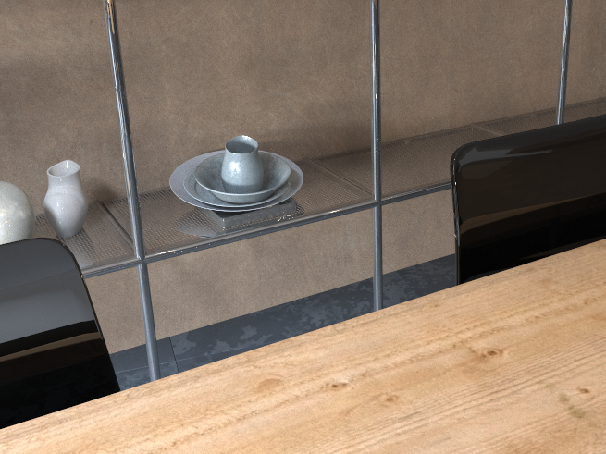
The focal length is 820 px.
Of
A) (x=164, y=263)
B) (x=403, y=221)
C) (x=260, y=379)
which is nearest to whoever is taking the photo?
(x=260, y=379)

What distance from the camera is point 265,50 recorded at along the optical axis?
6.73 ft

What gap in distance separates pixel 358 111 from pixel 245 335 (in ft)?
2.22

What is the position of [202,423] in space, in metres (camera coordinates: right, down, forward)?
(-0.08, 0.16, 0.67)

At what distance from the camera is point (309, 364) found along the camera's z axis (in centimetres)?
74

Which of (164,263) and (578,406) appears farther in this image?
(164,263)

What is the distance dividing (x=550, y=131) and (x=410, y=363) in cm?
46

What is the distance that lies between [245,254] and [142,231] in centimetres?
60

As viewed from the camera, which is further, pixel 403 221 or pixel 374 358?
pixel 403 221

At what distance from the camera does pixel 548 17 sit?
7.99 feet

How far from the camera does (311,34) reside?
2.09 meters

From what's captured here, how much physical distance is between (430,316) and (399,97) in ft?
5.09

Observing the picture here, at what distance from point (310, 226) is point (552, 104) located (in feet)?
2.98

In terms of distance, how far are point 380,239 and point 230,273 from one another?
1.58 feet

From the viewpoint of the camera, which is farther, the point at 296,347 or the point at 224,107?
the point at 224,107

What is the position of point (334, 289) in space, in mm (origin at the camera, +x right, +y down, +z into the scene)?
(92, 183, 2403)

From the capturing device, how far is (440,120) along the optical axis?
2.38m

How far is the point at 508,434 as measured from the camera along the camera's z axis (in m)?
0.64

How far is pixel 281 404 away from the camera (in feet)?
2.27

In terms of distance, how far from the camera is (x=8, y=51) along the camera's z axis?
1779mm

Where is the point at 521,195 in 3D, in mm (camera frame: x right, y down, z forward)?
(275, -39, 1021)

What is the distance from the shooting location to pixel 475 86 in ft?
7.86

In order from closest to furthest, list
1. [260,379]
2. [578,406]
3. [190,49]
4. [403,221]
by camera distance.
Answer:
1. [578,406]
2. [260,379]
3. [190,49]
4. [403,221]
